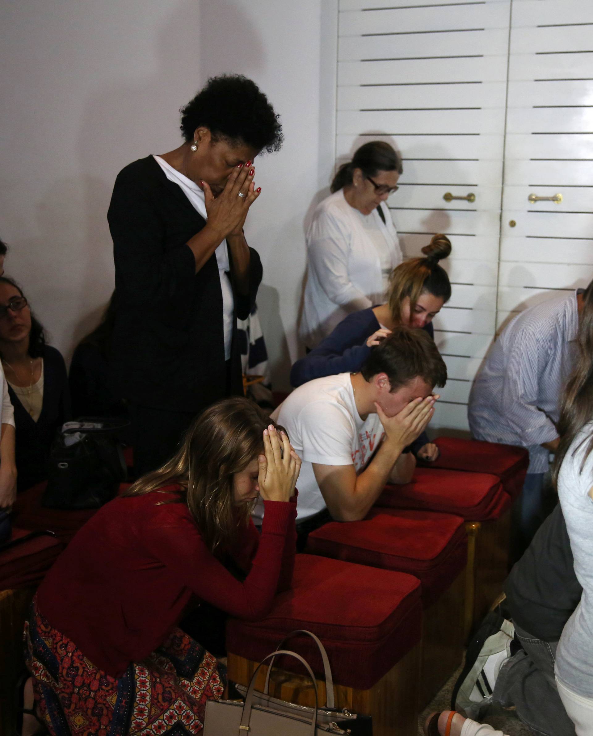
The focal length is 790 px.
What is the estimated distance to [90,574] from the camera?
169cm

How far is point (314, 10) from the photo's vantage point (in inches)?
140

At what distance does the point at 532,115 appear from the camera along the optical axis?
3336 millimetres

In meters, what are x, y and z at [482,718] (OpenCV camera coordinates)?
(0.48, 0.90, 2.04)

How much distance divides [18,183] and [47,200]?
145mm

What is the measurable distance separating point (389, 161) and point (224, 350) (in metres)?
1.41

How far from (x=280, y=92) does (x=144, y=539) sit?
260 centimetres

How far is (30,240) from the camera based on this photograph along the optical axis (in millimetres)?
3598

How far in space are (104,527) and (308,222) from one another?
92.0 inches

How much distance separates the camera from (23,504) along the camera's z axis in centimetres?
223

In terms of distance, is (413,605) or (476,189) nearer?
(413,605)

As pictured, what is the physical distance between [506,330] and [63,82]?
7.24ft

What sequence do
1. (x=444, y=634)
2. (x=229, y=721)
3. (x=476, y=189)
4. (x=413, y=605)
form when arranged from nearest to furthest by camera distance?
(x=229, y=721) < (x=413, y=605) < (x=444, y=634) < (x=476, y=189)

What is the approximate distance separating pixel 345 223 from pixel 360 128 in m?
0.62

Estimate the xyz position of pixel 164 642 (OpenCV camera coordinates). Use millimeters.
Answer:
(-302, 626, 1811)

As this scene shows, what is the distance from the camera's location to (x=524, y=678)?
6.21 ft

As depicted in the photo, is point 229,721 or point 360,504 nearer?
point 229,721

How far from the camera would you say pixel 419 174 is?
11.7 feet

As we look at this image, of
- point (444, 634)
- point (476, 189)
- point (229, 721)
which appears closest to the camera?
point (229, 721)

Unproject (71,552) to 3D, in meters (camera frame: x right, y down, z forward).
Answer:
(-0.49, 0.40, 1.73)

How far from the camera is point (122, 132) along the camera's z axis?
11.8ft

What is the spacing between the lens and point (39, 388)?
8.75 feet

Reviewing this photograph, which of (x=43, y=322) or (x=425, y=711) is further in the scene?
(x=43, y=322)
